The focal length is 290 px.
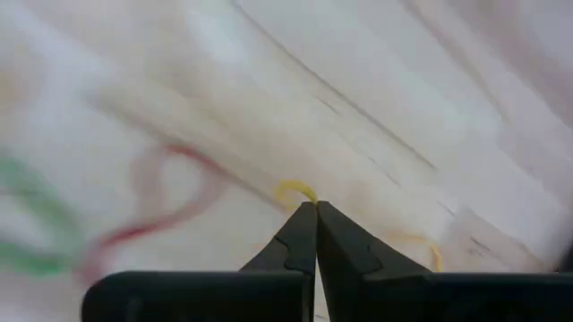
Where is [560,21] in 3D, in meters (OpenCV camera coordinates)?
(0.180, -0.093, 0.191)

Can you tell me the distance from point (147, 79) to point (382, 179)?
0.14 meters

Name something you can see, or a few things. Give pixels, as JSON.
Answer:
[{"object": "thin yellow rubber band", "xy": [296, 186]}, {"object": "red band", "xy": [153, 215]}]

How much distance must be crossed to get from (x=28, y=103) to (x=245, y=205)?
0.12 metres

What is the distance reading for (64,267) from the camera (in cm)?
15.0

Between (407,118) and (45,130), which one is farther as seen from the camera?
(407,118)

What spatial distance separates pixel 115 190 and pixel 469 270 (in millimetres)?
235

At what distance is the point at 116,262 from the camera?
0.15 m

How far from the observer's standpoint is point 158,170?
0.502ft

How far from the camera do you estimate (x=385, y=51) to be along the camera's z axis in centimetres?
17.0

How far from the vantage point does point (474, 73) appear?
0.603 ft

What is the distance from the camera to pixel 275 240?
7.3 centimetres

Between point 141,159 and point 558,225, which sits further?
point 558,225

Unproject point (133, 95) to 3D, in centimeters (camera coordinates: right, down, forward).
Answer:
(-7.9, -3.4, 14.6)

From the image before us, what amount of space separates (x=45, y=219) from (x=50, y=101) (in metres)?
0.06

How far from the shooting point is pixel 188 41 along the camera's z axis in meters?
0.15

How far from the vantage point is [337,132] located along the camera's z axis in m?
0.17
